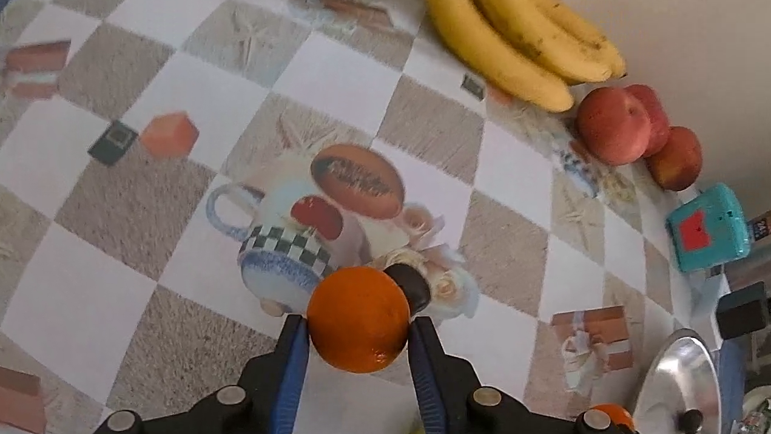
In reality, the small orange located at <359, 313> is 3 cm wide.
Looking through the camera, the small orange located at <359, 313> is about 11 cm away.
